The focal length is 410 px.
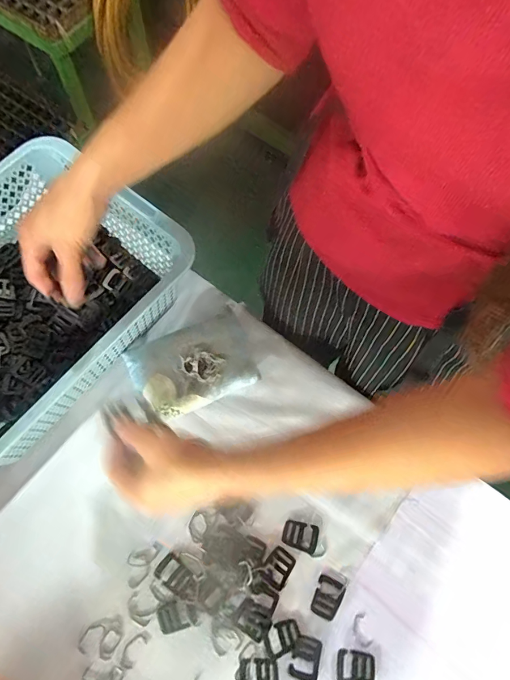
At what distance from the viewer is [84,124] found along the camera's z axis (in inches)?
46.50

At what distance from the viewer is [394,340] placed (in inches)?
22.30

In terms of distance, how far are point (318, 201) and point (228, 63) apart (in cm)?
13.6

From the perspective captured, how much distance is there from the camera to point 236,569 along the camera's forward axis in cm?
47.4

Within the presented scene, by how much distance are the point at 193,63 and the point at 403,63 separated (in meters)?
0.201

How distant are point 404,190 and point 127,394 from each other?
43.0cm

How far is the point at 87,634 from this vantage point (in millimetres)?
442

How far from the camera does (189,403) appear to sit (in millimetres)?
522

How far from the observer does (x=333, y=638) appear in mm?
453

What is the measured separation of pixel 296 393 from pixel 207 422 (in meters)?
0.127

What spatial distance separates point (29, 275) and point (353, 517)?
45.6 cm

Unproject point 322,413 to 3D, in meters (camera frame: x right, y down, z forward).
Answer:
(0.089, 0.099, 0.542)

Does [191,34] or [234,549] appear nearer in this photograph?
[191,34]

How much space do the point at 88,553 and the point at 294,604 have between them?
0.253 m

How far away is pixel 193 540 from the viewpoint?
0.485m

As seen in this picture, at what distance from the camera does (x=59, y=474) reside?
1.664 feet

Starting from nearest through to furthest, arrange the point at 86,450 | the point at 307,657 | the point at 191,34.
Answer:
the point at 191,34
the point at 307,657
the point at 86,450

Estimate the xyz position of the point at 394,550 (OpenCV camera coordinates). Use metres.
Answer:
(0.171, 0.259, 0.495)

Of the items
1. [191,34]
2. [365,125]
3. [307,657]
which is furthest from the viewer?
[307,657]

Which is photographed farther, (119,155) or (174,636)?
(174,636)

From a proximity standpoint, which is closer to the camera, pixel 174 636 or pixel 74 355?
pixel 174 636

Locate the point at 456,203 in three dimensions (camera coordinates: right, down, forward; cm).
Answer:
(12.3, -8.2, 25.8)

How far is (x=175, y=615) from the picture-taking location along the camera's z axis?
45.4 cm
